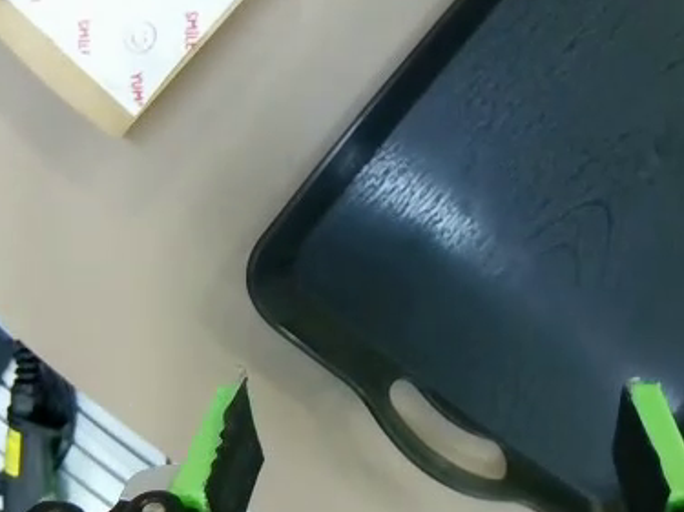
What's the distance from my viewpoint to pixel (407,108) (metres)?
About 0.331 metres.

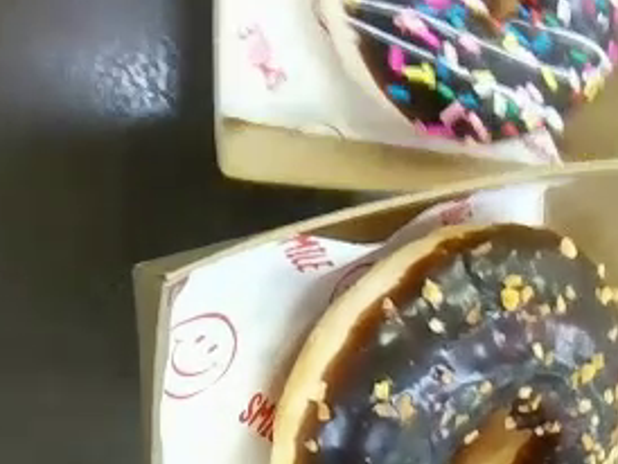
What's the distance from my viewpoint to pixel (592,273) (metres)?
About 0.165 metres.

